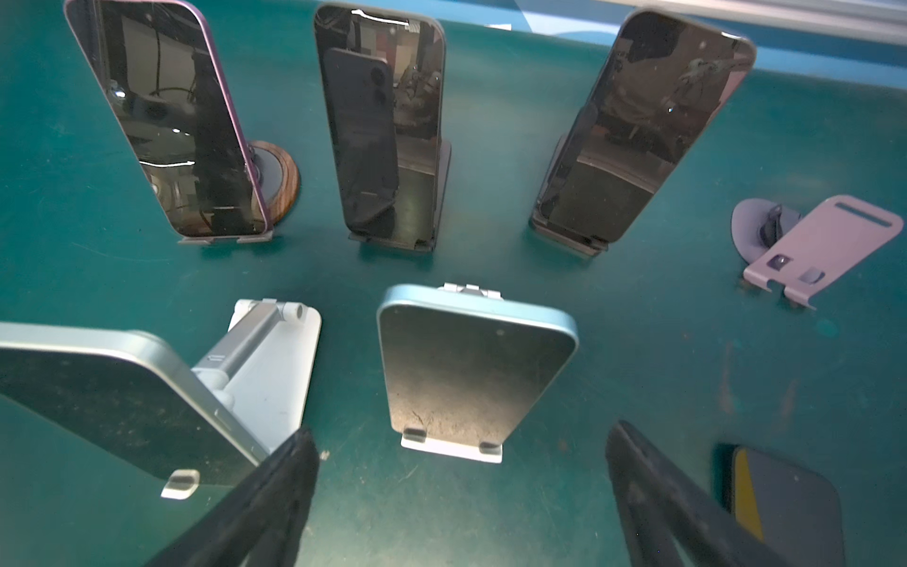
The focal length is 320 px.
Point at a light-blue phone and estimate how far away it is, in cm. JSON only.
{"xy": [471, 363], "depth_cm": 12.8}
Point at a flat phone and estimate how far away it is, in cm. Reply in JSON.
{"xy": [791, 501], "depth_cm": 22.7}
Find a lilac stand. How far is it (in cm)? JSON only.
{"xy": [824, 245], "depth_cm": 25.6}
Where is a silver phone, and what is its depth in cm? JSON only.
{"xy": [113, 407], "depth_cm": 12.2}
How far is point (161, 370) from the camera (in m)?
0.105
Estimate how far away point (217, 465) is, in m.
0.173
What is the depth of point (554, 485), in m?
0.223
